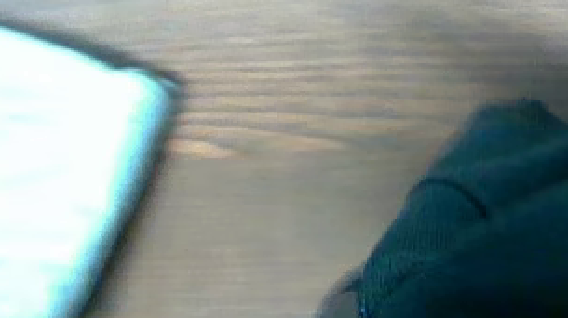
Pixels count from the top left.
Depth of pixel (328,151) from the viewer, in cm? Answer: 39.3 centimetres
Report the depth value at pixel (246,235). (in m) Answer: 0.386 metres
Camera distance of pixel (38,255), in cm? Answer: 34.3 centimetres
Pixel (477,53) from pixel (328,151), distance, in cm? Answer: 12.0 centimetres
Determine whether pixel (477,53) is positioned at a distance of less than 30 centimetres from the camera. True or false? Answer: false
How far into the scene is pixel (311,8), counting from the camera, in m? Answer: 0.441 metres
